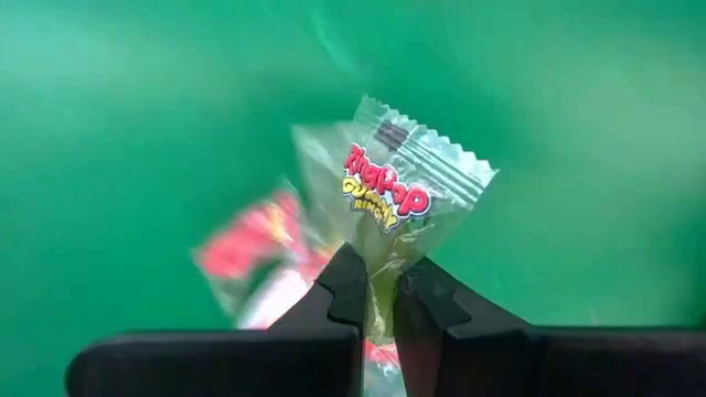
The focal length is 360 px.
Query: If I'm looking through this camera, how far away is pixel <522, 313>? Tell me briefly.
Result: The photo places pixel <522, 313> at a depth of 0.177 m.
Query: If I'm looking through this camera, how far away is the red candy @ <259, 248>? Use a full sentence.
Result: The photo places the red candy @ <259, 248> at a depth of 0.180 m.
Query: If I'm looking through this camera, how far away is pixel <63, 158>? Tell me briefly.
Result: The photo places pixel <63, 158> at a depth of 0.177 m.
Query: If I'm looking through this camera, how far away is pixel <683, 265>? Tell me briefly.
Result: The photo places pixel <683, 265> at a depth of 0.157 m.
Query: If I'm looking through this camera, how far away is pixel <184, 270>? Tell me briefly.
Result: The photo places pixel <184, 270> at a depth of 0.193 m.
